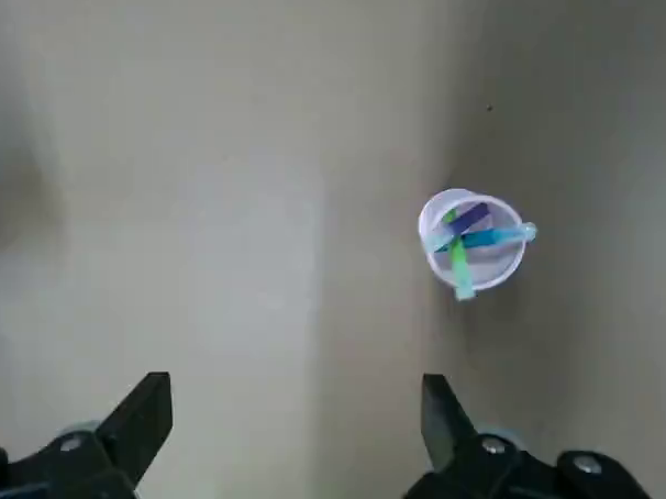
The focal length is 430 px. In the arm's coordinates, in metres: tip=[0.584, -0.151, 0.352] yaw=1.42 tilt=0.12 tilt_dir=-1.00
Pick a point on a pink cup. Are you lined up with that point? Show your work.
Pink cup: pixel (496, 266)
Spot straight below the gripper: (347, 222)
Error right in the picture ≈ 0.149 m
Error up in the picture ≈ -0.030 m
Picture right, in the arm's axes = (cos(yaw), sin(yaw)) = (cos(1.42), sin(1.42)) = (0.150, 0.989)
Picture up, in the arm's axes = (-sin(yaw), cos(yaw)) = (-0.989, 0.150)
Move = error right × picture right + error up × picture up = 0.149 × (0.150, 0.989) + (-0.030) × (-0.989, 0.150) = (0.052, 0.143) m
Target = tip + move = (0.584, -0.151) + (0.052, 0.143) = (0.636, -0.008) m
Distance to move = √(0.052² + 0.143²) = 0.152 m
Lined up (within 0.02 m)? 0.152 ≥ 0.02, so no
